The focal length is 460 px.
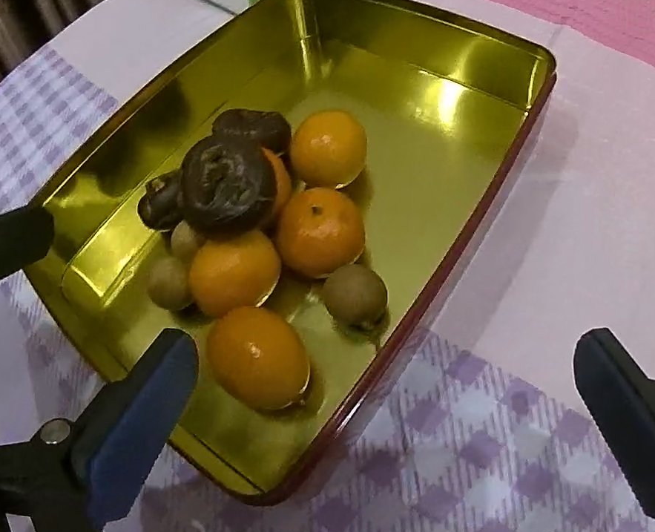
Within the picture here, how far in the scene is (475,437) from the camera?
164 millimetres

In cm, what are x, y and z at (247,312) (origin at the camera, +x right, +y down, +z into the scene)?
(-3.0, 1.8, 17.2)

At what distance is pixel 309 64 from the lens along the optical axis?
27.4cm

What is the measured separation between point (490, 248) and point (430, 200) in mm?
38

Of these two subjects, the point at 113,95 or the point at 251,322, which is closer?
the point at 251,322

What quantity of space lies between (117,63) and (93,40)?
0.234ft

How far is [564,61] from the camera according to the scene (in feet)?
0.83

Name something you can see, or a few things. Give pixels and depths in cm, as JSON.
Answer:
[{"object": "gold tin tray", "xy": [464, 47], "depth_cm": 22.5}]

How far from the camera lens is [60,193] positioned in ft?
0.66

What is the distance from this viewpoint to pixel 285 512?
162 mm

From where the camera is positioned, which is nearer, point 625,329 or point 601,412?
point 601,412

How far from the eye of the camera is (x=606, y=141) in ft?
0.72

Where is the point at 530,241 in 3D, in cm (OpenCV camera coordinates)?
(9.5, -1.0, 20.0)

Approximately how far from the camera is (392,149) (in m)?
0.23

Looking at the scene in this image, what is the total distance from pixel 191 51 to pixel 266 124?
6.6 cm

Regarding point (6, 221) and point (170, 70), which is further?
point (170, 70)

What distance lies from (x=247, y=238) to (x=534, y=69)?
16.6 cm

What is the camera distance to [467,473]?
158 mm
